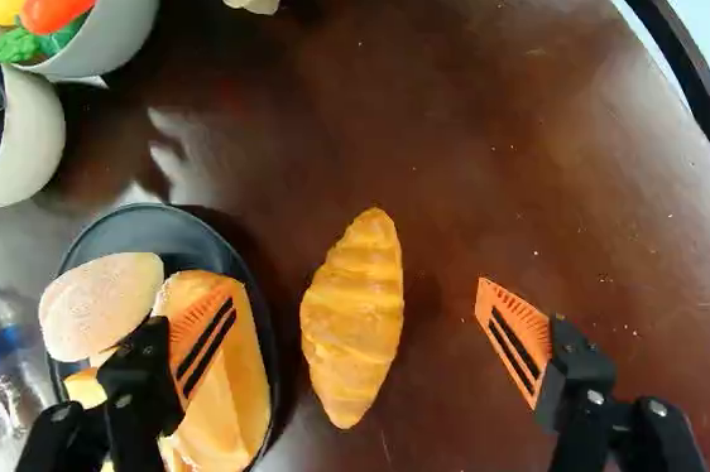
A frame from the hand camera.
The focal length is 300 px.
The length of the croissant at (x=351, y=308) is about 12.9 cm.
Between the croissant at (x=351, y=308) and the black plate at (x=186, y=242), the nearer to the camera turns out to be the croissant.
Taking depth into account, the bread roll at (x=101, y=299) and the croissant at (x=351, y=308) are 19.3 cm apart.
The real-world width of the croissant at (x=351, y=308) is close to 6.3 cm.
